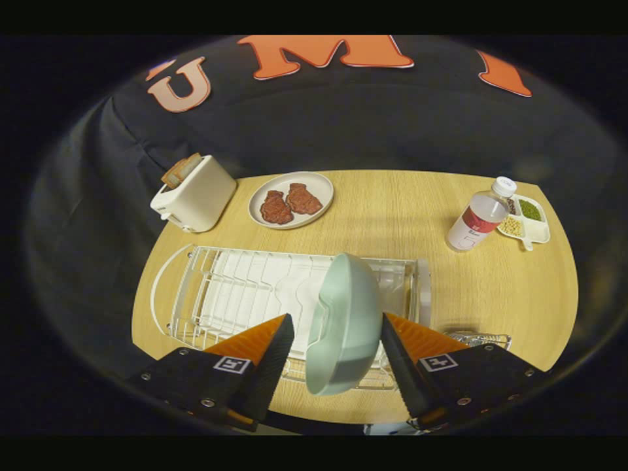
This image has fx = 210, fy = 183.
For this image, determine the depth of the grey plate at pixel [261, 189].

49.2 cm

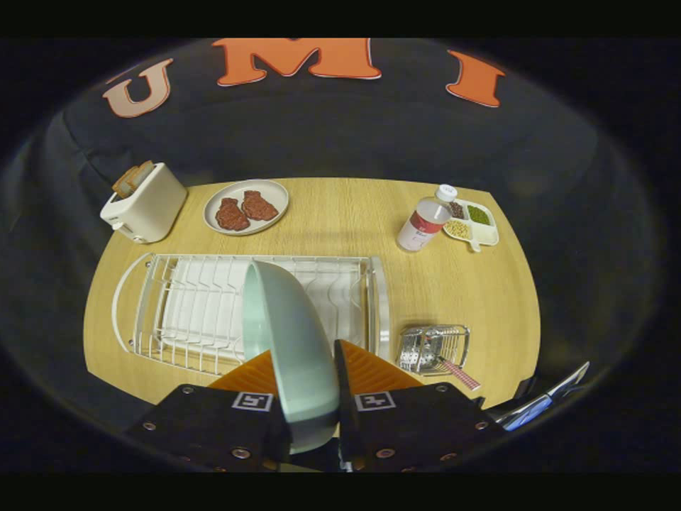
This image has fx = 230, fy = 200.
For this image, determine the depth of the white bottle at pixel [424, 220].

34.4 cm

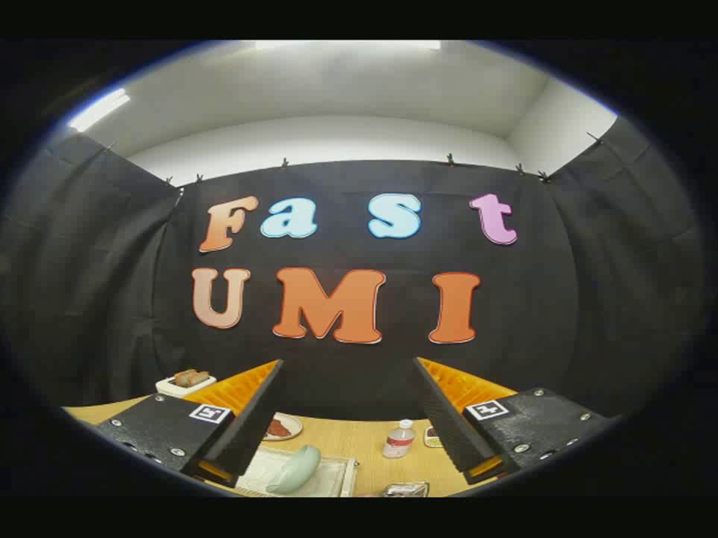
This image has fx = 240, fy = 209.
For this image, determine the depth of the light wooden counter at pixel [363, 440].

54.4 cm

